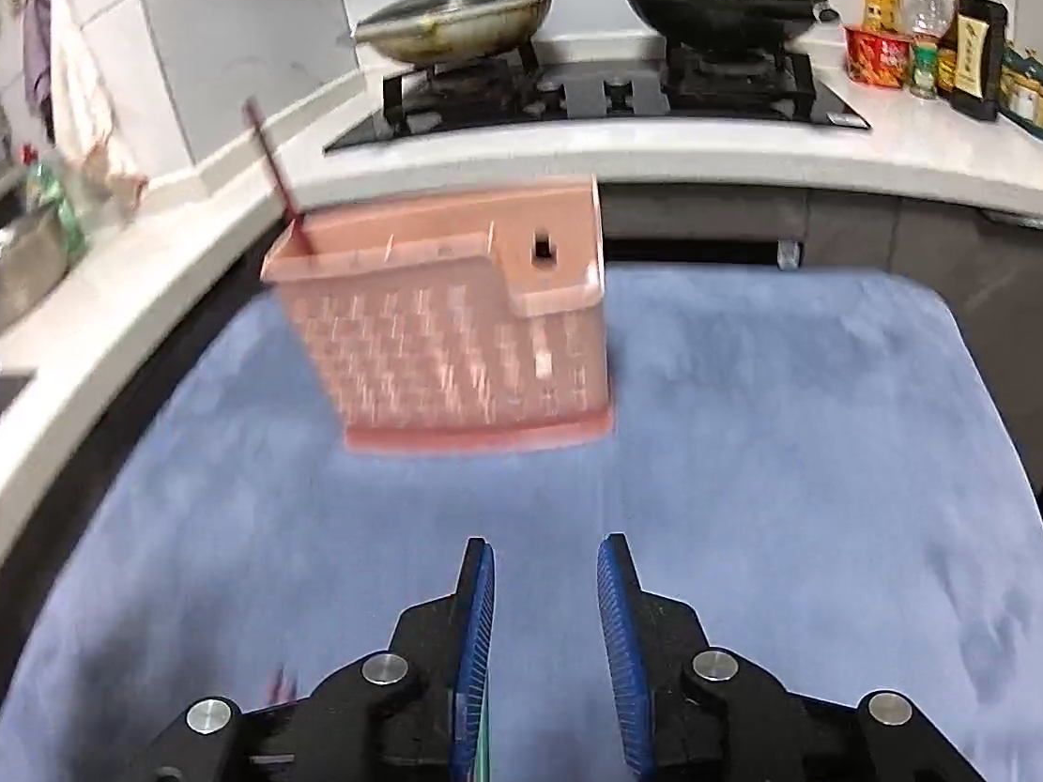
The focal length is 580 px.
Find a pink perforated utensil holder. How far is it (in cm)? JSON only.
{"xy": [451, 319], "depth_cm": 30.6}
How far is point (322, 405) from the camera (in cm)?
43.2
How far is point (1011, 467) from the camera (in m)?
0.296
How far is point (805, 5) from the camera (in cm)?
58.6
